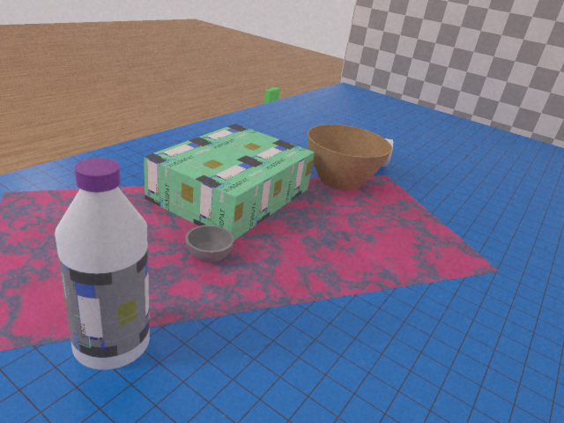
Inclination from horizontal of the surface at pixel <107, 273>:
89 deg
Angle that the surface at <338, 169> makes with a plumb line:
23 deg
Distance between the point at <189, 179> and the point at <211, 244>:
88 mm
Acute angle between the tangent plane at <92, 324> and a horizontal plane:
90 deg
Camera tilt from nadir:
60 deg
